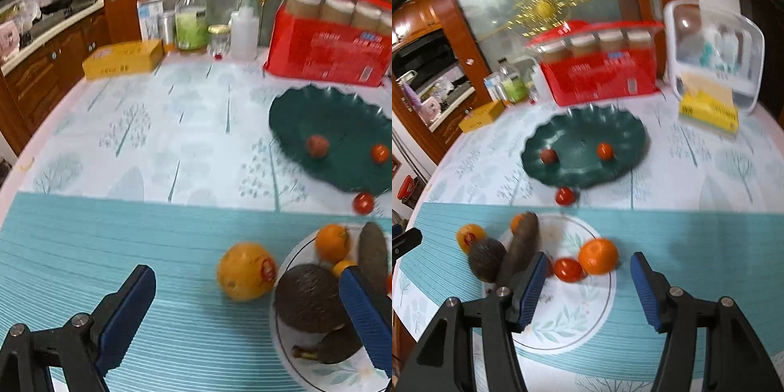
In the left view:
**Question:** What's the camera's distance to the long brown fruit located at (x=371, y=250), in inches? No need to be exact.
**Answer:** about 7 inches

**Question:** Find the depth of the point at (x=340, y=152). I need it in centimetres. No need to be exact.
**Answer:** about 31 centimetres

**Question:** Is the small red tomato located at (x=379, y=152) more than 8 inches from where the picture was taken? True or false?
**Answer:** true

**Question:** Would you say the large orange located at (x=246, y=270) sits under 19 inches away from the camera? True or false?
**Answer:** true

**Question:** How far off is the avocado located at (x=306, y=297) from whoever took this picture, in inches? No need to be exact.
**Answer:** about 7 inches

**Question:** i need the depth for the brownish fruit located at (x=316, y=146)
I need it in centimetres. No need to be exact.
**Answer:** about 30 centimetres

